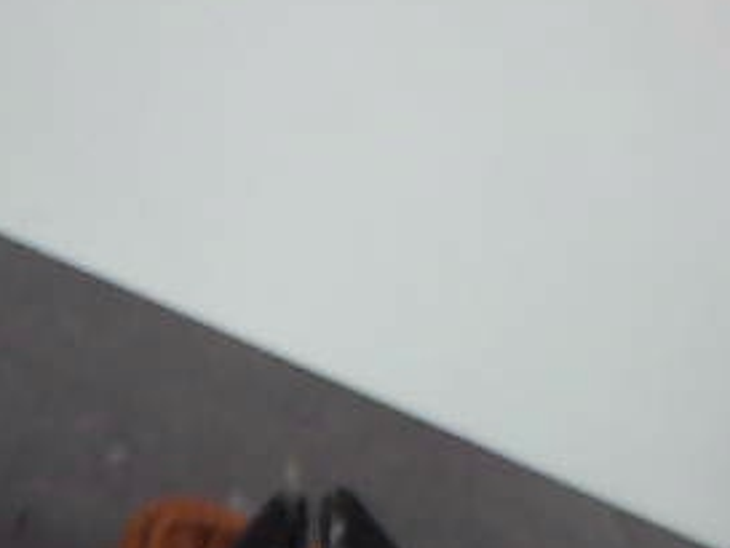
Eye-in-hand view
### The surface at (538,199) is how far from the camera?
approximately 75.9 centimeters

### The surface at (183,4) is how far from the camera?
approximately 70.8 centimeters

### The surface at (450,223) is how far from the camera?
approximately 76.3 centimeters

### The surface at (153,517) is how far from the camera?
approximately 42.8 centimeters

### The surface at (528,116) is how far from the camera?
approximately 74.0 centimeters

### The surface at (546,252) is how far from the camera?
approximately 77.2 centimeters

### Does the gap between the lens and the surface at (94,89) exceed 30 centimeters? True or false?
true

